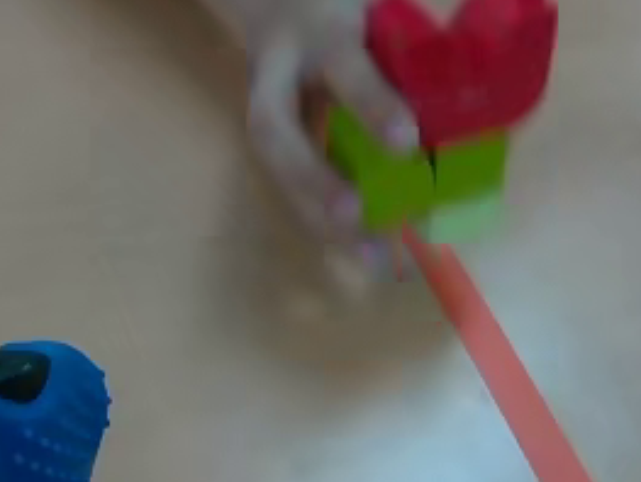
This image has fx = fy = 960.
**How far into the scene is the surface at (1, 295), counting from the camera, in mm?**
About 403 mm.

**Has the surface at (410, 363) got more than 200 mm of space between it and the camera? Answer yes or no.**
Yes.

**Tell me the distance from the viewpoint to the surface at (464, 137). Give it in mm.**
About 354 mm.

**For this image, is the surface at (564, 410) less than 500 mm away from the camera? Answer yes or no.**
Yes.

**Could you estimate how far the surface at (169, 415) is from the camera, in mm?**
About 366 mm.

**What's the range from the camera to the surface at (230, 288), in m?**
About 0.412 m.

